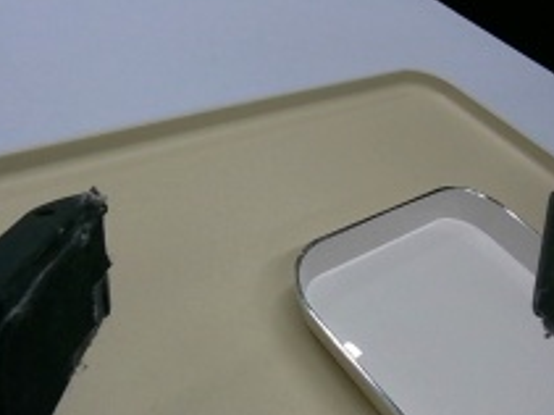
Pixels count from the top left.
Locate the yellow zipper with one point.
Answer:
No yellow zipper in view, so I can't say.
Can the camera see the dish right now? Return a boolean.
Answer:
true
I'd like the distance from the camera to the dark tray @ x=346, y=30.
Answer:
No dark tray in view, so I can't say.
